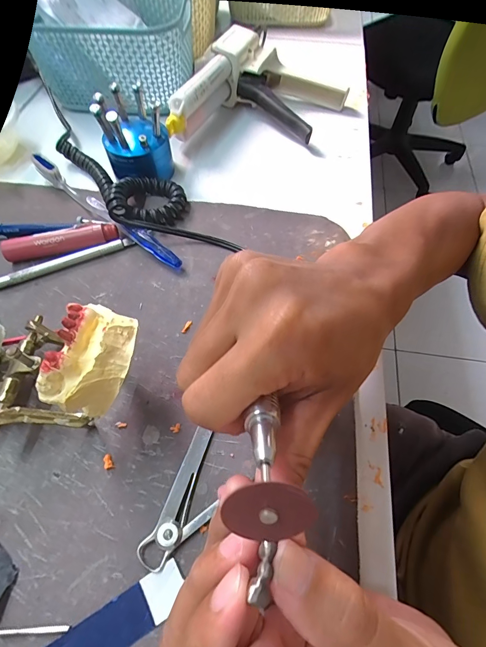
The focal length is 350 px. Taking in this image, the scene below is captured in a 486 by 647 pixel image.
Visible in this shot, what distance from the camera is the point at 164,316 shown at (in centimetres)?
25.8

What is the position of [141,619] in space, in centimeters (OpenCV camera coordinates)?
(-4.9, 14.3, 16.8)

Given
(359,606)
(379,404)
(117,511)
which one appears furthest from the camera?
(379,404)

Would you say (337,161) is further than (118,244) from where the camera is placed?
Yes

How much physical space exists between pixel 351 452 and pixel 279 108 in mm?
345

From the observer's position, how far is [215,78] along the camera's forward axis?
35.1cm

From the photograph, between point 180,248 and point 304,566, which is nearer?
point 304,566

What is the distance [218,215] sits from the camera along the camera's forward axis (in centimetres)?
31.3

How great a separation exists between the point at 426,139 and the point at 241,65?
1450 mm

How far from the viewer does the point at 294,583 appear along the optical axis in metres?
0.10

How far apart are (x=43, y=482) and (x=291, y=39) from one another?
2.102 feet

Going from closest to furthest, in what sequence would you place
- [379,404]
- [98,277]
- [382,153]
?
[379,404]
[98,277]
[382,153]

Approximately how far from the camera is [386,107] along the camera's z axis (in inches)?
53.76

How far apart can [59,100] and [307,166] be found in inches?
11.15

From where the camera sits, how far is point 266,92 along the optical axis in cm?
37.0

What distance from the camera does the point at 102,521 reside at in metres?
0.19

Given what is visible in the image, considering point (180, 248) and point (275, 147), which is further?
point (275, 147)

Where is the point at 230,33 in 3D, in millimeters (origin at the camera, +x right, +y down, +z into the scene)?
(-14, -309, 371)

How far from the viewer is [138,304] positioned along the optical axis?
0.26 metres

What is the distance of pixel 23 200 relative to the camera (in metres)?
0.32

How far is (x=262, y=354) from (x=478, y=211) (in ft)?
0.93

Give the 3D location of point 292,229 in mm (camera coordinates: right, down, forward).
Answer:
(43, -82, 304)

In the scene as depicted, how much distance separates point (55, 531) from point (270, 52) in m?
0.45
